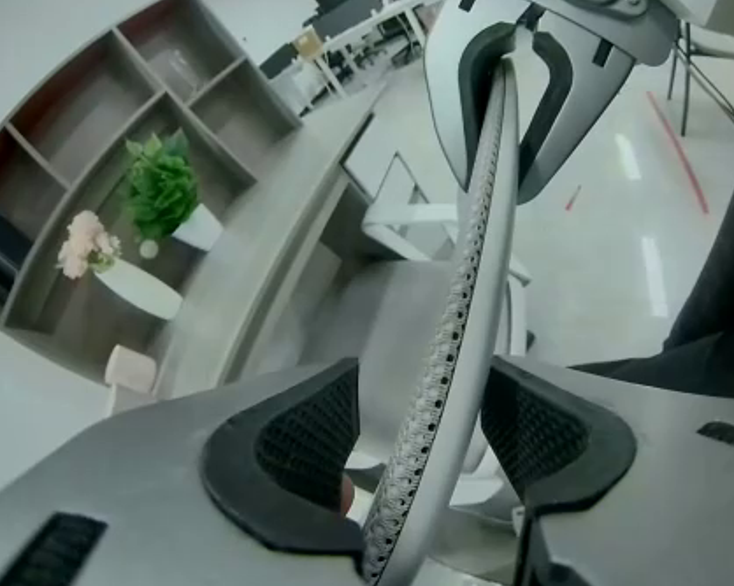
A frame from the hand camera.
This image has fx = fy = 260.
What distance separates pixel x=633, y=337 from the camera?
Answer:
about 0.568 metres
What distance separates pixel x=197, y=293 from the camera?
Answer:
about 0.542 metres
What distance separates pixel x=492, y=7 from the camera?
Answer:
about 0.063 metres
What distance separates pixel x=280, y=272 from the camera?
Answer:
about 0.463 metres
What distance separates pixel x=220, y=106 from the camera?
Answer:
about 0.631 metres
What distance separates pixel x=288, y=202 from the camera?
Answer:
about 0.498 metres
